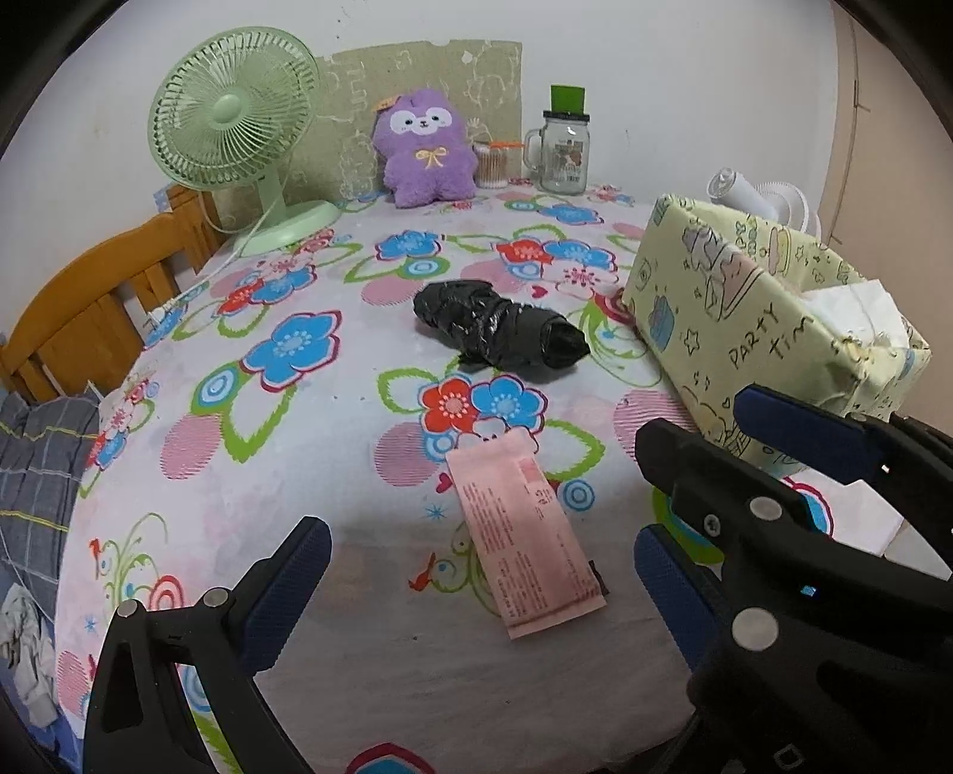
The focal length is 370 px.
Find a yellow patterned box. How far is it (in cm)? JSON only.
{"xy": [745, 316], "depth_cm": 12.7}
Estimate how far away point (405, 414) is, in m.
0.20
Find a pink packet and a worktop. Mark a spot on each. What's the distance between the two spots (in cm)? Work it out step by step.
Pink packet: at (525, 536), depth ≈ 14.0 cm
Worktop: at (251, 512), depth ≈ 15.6 cm
Offset in the image plane ≈ 13.4 cm
Depth offset = 15.6 − 14.0 = 1.6 cm
Total distance = √(offset in the image plane² + depth offset²) = √(13.4² + 1.6²) = 13.5 cm
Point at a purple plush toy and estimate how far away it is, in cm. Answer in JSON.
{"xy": [426, 149], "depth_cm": 40.5}
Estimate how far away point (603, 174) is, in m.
0.59
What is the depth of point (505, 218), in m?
0.40
